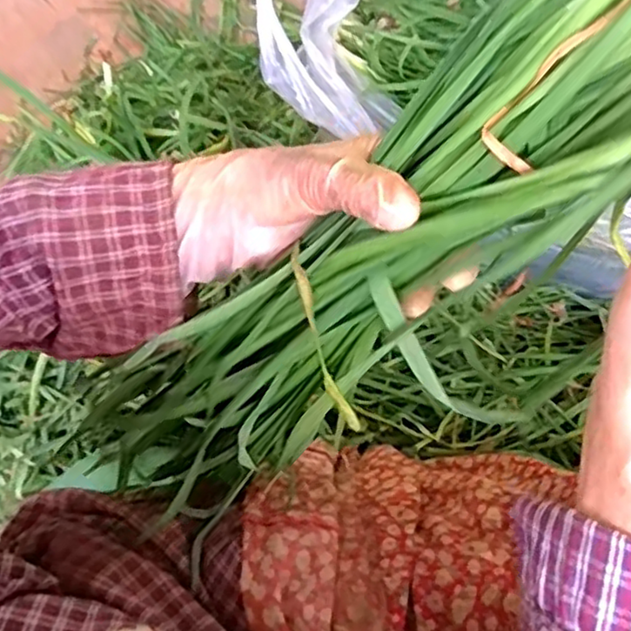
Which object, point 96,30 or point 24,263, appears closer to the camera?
point 24,263

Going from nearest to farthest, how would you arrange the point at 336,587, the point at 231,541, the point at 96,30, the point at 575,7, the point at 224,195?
the point at 575,7
the point at 224,195
the point at 336,587
the point at 231,541
the point at 96,30

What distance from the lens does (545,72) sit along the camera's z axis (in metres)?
0.240

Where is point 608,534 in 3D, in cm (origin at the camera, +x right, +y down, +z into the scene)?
(9.8, 7.3, 20.3)

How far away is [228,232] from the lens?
0.321 m

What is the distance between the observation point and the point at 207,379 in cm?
35.8

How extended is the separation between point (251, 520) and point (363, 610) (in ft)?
0.306

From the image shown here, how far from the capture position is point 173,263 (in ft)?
1.066

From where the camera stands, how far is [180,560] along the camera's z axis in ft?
1.331

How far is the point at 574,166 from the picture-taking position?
236 mm

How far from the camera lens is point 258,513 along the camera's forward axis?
42.0 cm

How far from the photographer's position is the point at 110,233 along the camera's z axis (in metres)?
0.318

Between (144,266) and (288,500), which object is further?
(288,500)

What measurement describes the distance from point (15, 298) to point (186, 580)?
0.193 m

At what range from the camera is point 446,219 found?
0.263 m

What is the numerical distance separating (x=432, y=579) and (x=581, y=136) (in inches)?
10.00

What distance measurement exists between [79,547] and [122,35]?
89.8 centimetres

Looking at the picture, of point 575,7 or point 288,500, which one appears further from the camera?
point 288,500

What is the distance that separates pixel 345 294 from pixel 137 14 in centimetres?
94.4

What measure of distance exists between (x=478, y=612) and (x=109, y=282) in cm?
26.0

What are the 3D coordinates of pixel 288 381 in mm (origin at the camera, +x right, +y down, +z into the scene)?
(-13, 35, 346)

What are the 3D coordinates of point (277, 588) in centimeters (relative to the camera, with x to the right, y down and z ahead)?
(-2.1, 15.8, 37.4)

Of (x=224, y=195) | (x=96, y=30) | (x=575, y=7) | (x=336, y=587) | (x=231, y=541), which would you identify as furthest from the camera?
(x=96, y=30)
